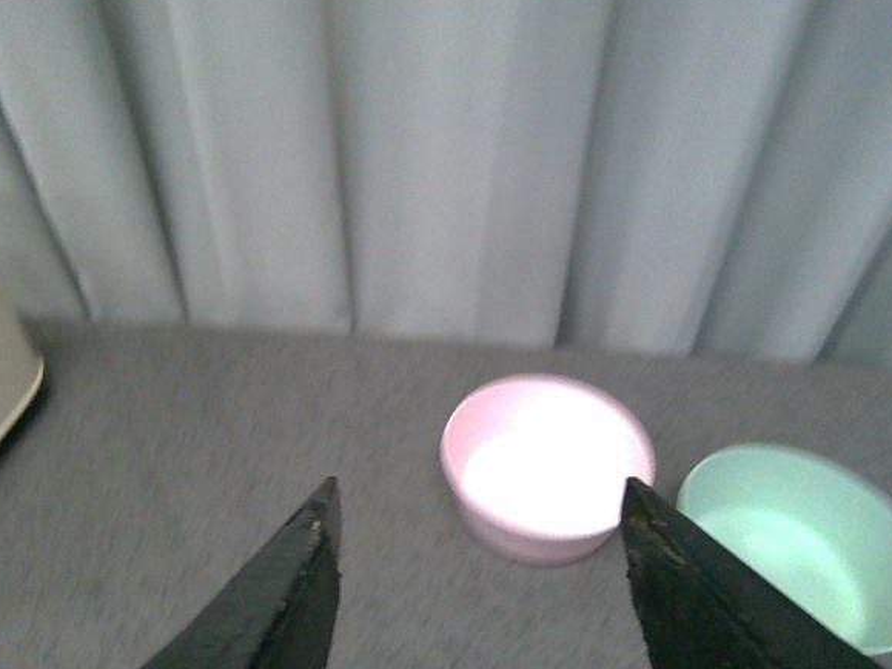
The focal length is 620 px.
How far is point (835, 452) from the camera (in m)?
0.437
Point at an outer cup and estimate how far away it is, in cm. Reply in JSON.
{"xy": [800, 518], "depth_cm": 35.5}
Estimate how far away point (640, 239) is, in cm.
45.0
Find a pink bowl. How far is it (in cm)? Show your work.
Pixel: (539, 449)
Edge pixels: (481, 538), (597, 390)
Apparent size = √((597 − 481)² + (538 − 390)²) = 188 px
True size ≈ 12.1 cm
Depth = focal length × true size / apparent size = 620 × 12.1 / 188 = 39.9 cm
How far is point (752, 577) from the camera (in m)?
0.076
